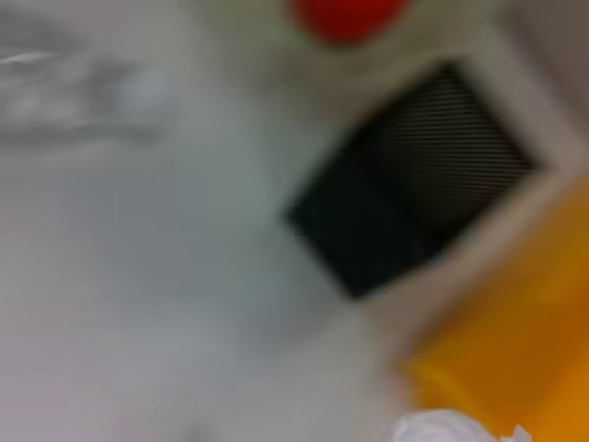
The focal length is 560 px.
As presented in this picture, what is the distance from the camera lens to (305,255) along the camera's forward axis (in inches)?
12.74

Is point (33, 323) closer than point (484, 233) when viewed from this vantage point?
Yes

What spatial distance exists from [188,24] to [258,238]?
0.14 meters

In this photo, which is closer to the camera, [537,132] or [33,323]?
[33,323]

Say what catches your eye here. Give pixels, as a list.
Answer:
- bin (515, 342)

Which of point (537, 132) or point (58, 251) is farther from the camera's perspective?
point (537, 132)

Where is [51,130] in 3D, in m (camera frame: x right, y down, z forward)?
(-0.137, -0.051, 0.309)

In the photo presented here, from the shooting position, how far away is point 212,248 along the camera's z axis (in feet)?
1.02

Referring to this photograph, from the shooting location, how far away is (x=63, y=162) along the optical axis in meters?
0.31

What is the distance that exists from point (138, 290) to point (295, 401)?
103 mm

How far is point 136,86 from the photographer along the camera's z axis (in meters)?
0.33

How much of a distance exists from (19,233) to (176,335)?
0.316ft

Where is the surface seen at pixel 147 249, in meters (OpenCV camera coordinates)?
(-0.083, 0.015, 0.304)

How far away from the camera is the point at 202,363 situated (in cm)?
29.4

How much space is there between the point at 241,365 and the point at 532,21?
0.32m

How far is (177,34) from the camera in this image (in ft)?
1.13

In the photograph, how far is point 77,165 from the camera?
308mm

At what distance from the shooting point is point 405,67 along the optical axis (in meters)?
0.38
